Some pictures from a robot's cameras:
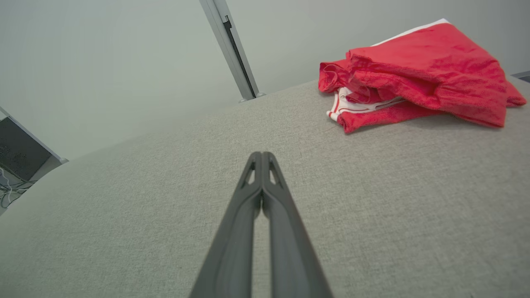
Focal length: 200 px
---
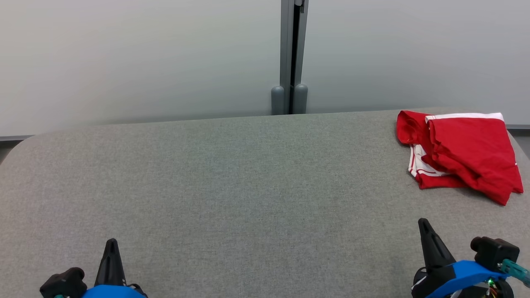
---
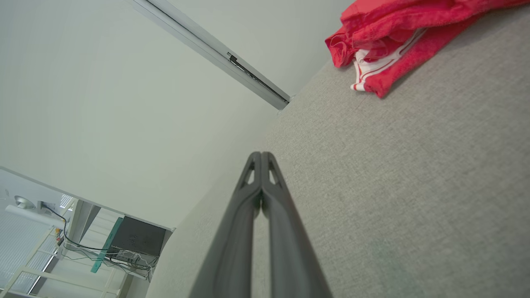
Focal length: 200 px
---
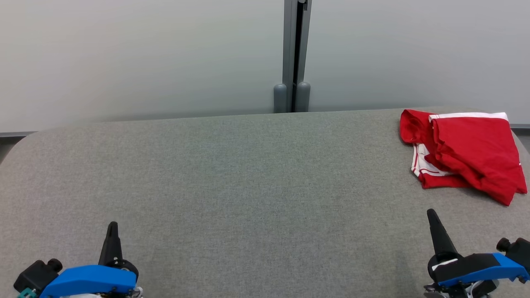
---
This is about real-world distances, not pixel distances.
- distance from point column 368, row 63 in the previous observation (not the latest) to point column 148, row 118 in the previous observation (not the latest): 75.0 cm.
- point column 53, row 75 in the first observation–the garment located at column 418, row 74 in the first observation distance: 105.4 cm.
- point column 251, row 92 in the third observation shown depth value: 70.3 cm.
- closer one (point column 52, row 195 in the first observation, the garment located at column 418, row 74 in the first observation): The garment located at column 418, row 74 in the first observation.
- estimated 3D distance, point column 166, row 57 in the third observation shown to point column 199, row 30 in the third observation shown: 13.3 cm.
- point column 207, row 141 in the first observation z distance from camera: 34.3 cm.
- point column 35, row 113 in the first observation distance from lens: 80.4 cm.
